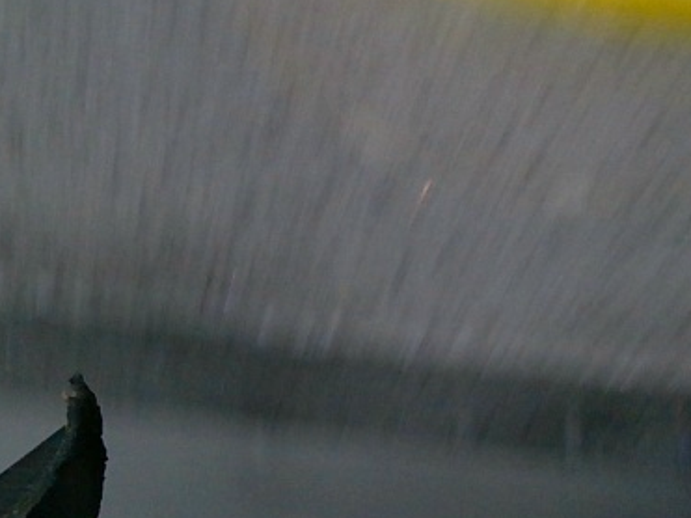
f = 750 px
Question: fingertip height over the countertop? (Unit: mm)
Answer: 18

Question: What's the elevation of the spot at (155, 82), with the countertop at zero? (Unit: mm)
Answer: 0

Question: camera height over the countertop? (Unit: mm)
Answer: 110

